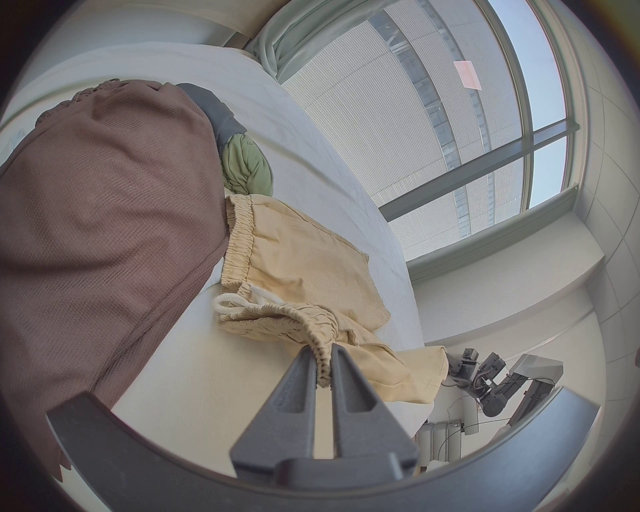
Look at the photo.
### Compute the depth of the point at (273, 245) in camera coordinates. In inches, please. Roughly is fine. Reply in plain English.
Along the camera's viewing axis, the point at (273, 245) is 9 inches out.

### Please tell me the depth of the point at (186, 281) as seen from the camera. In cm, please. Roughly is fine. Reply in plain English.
In this image, the depth of the point at (186, 281) is roughly 13 centimetres.

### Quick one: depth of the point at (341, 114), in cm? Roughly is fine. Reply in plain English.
The point at (341, 114) appears at a camera distance of 93 centimetres.

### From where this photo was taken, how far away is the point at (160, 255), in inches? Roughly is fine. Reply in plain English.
The depth of the point at (160, 255) is 4 inches.

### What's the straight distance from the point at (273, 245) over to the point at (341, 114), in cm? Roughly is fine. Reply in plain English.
The distance separating the point at (273, 245) and the point at (341, 114) is roughly 117 centimetres.

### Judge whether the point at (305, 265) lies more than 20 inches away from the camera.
No.

